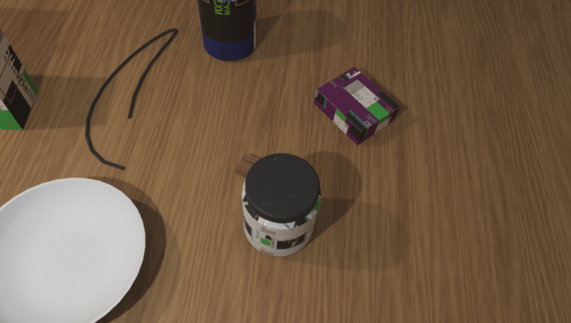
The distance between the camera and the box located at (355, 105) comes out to 60.8 cm.
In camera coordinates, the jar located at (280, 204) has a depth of 44.4 cm.
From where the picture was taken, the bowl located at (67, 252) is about 50.5 cm away.
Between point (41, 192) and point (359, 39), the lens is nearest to point (41, 192).
